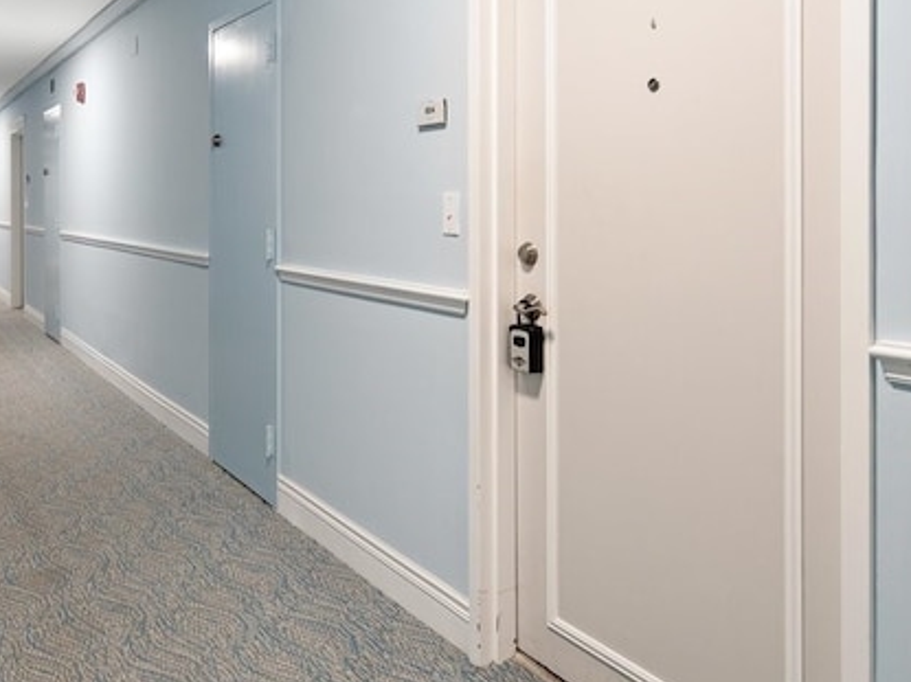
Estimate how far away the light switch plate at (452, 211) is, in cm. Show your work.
Edge pixels: (451, 190), (452, 238)
Real size: about 13.3 cm
Size in the image = sqrt((452 - 451)^2 + (238 - 190)^2) = 48 px
Focal length: about 820 px
Depth = focal length * real size / size in the image = 820 * 13.3 / 48 = 227.2 cm
